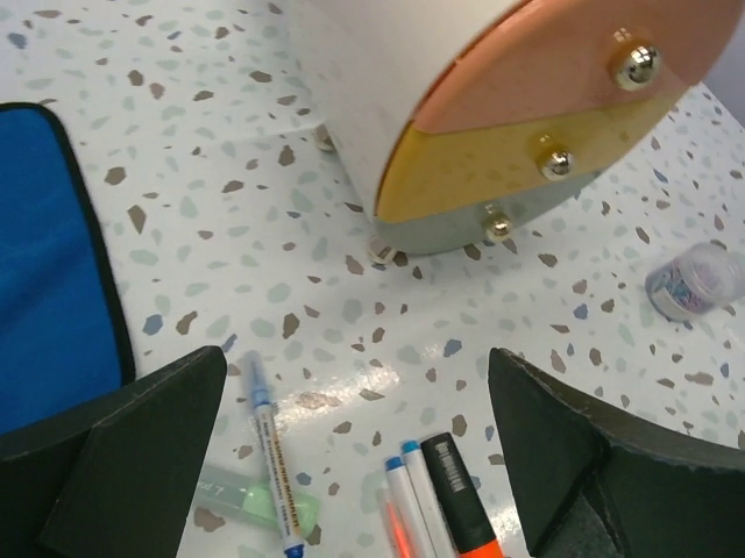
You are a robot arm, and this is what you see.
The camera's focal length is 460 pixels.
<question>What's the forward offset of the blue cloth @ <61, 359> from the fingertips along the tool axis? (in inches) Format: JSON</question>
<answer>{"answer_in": 3.0}</answer>
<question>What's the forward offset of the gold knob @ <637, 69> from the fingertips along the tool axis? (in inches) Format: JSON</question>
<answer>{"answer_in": 5.5}</answer>
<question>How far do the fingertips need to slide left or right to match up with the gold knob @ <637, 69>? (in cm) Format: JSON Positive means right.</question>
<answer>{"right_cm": 13.4}</answer>
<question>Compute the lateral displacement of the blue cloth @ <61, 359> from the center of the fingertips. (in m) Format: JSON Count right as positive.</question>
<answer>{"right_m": -0.198}</answer>
